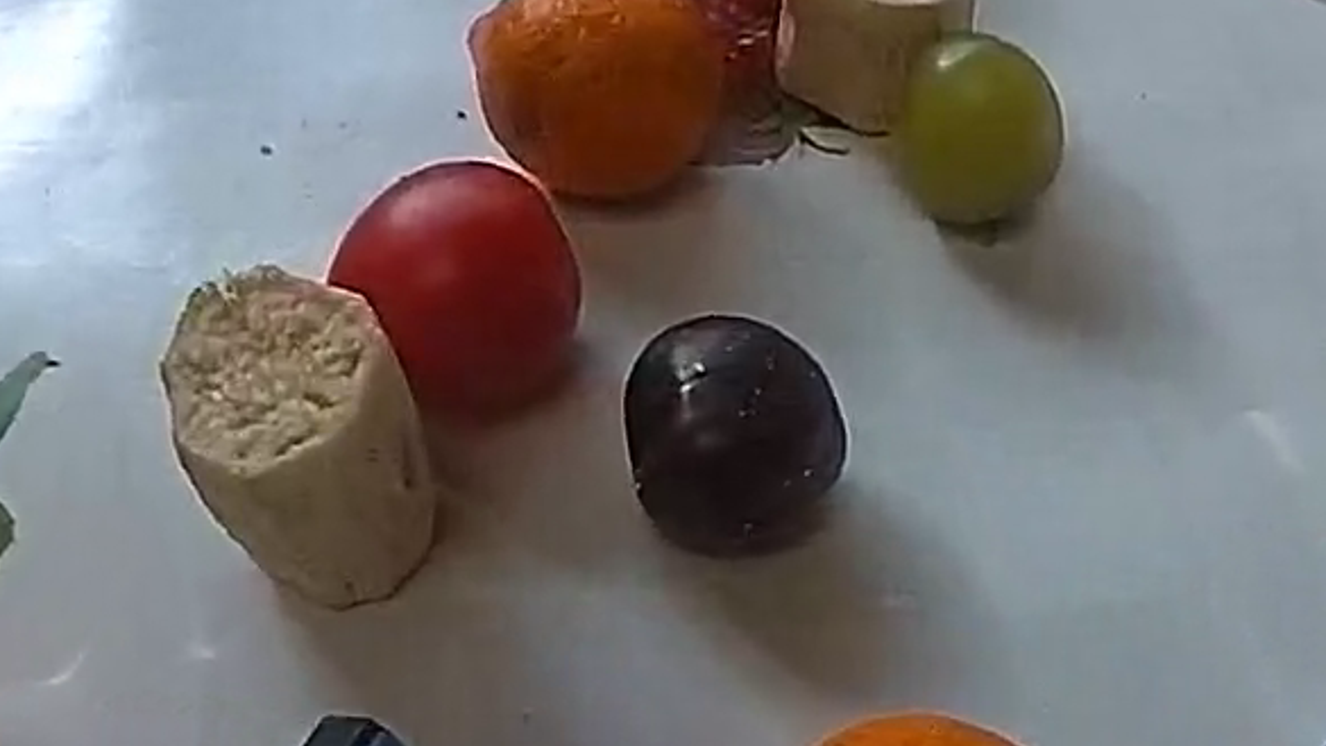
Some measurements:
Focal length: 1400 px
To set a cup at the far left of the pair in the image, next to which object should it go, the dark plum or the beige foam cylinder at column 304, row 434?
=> the beige foam cylinder
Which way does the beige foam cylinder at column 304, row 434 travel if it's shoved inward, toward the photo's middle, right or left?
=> right
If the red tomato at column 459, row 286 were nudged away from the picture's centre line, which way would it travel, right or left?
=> left
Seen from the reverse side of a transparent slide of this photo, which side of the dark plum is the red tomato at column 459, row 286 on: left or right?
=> right
